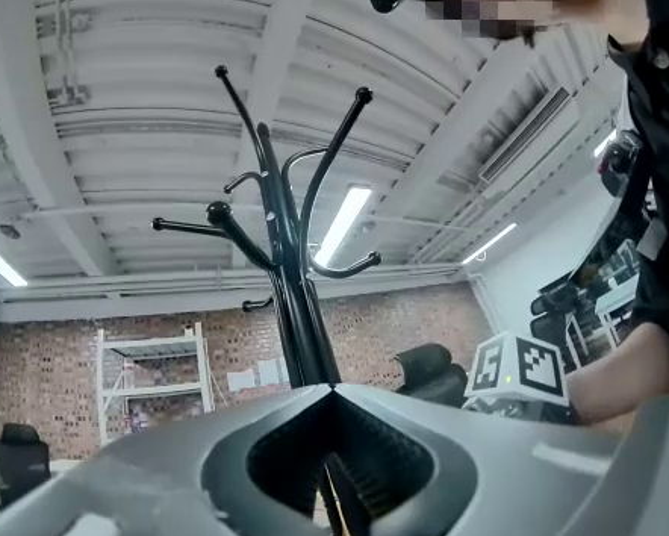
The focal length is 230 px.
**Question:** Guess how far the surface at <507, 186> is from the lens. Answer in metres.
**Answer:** 2.61 metres

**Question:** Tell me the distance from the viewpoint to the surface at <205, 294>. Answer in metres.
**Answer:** 2.63 metres

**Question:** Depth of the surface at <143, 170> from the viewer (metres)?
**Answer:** 1.45 metres

